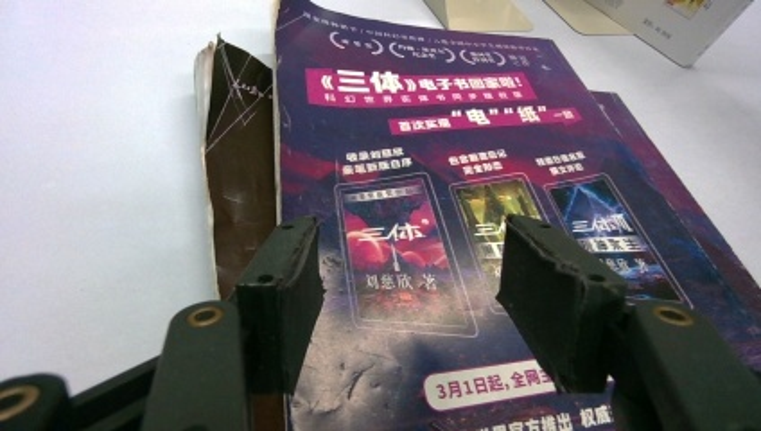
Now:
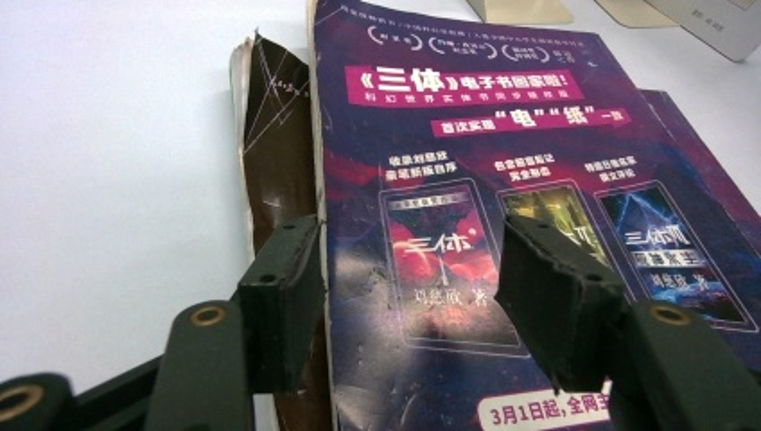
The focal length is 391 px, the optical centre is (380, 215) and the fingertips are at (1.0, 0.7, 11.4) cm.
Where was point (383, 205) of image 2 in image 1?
[339, 197]
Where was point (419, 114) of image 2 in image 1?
[377, 113]
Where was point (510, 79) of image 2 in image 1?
[467, 81]
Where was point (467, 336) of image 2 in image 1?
[416, 318]
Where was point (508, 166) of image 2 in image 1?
[462, 160]
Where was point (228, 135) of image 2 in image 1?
[192, 136]
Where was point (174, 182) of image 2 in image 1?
[138, 180]
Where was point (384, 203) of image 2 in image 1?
[340, 196]
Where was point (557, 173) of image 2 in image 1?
[509, 167]
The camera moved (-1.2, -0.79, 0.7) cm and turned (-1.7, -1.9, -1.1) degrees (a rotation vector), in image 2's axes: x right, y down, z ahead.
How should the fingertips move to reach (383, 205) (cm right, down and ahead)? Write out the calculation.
In image 1: (339, 197)
Lens distortion: small
Without the rotation = (339, 197) rotated by (1.7, 1.9, 1.1) degrees = (352, 185)
Parallax in x = 352 - 383 = -31 px
Pixels from centre = 352 - 380 = -28 px
Depth = (focal length × move right - pixels from centre × move ahead) / parallax = (391 × (-1.2) - (-28) × 0.7) / (-31) = (-469.2 - (-19.6)) / (-31) = -449.6 / (-31) = 14.5 cm
Right of the camera = (x - centre x) × depth / focal length = (383 - 380) × 14.5 / 391 = 0.1 cm
Down from the camera = (y - centre y) × depth / focal length = (205 - 215) × 14.5 / 391 = -0.4 cm
Offset = (right, down, depth) - fingertips = (0.1, -0.4, 14.5) - (1.0, 0.7, 11.4) = (-0.9, -1.1, 3.1) cm
Is that point where the fingertips would close? no
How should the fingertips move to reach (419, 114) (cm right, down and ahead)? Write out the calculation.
In image 1: (377, 113)
Lens distortion: small
Without the rotation = (377, 113) rotated by (1.7, 1.9, 1.1) degrees = (392, 101)
Parallax in x = 392 - 419 = -27 px
Pixels from centre = 392 - 380 = 12 px
Depth = (focal length × move right - pixels from centre × move ahead) / parallax = (391 × (-1.2) - 12 × 0.7) / (-27) = (-469.2 - 8.4) / (-27) = -477.6 / (-27) = 17.7 cm
Right of the camera = (x - centre x) × depth / focal length = (419 - 380) × 17.7 / 391 = 1.8 cm
Down from the camera = (y - centre y) × depth / focal length = (114 - 215) × 17.7 / 391 = -4.6 cm
Offset = (right, down, depth) - fingertips = (1.8, -4.6, 17.7) - (1.0, 0.7, 11.4) = (0.8, -5.3, 6.3) cm
Is that point where the fingertips would close? no
